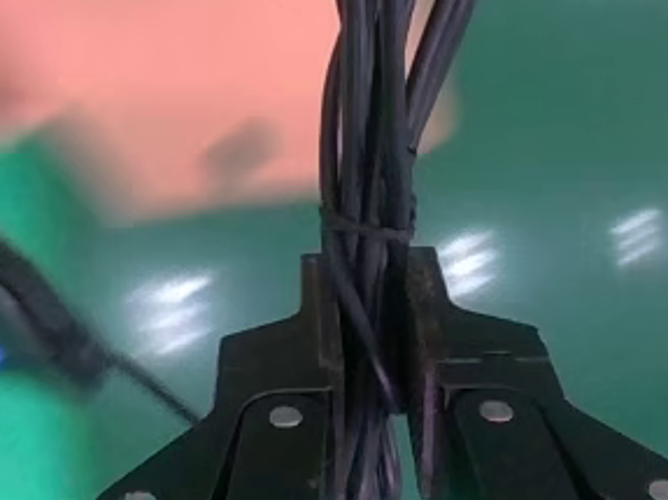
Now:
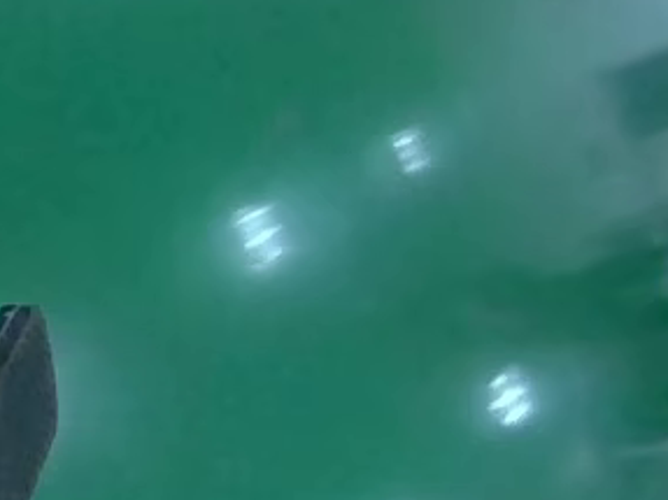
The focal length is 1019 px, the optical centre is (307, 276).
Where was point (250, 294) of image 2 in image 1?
hidden
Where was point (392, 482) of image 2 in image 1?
out of view
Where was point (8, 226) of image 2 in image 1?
hidden
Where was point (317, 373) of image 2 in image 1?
hidden
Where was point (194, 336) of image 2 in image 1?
hidden
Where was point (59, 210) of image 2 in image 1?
hidden
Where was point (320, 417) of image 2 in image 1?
hidden
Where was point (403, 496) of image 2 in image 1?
out of view
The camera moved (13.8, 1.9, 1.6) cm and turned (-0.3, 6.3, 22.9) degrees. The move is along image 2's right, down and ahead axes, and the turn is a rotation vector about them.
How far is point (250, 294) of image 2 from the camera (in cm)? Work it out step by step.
Match in image 1: hidden, so can't triangulate
Depth by eye: about 78.8 cm
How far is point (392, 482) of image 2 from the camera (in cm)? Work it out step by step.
Match in image 1: out of view, so can't triangulate
Depth by eye: about 87.1 cm
